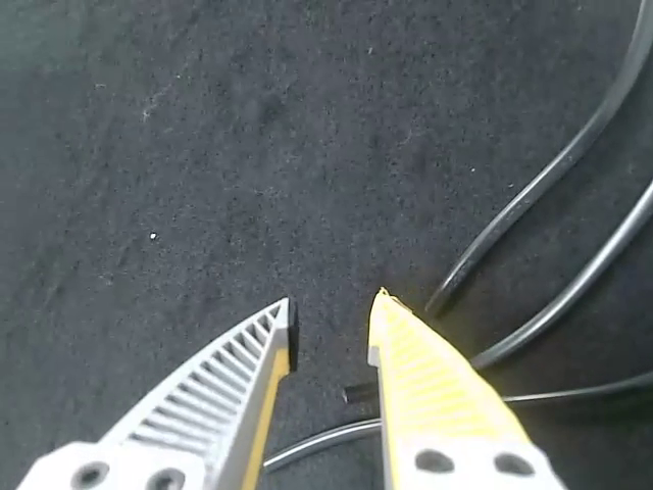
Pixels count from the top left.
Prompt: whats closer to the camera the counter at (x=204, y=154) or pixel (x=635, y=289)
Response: Pixel (x=635, y=289) is nearer.

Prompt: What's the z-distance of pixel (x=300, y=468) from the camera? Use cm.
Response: I'd say 15 cm.

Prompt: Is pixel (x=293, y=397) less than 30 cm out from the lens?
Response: Yes.

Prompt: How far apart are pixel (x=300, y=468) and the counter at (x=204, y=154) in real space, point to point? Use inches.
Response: 5 in or so.

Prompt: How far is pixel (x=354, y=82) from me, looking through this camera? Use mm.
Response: Estimated at 161 mm.

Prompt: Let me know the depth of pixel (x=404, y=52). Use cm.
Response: 16 cm, roughly.

